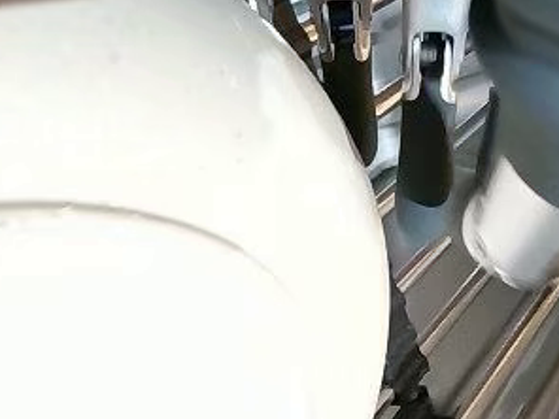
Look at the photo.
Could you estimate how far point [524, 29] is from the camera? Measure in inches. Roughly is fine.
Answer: The depth is 2 inches.
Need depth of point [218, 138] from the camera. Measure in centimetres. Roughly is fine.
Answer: It's roughly 8 centimetres from the lens.
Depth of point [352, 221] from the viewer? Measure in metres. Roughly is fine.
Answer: Somewhere near 0.10 metres.
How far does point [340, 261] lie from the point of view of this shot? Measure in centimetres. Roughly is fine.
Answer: Its depth is about 10 centimetres.
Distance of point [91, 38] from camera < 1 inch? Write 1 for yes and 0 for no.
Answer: 0
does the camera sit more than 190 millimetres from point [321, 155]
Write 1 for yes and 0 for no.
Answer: 0
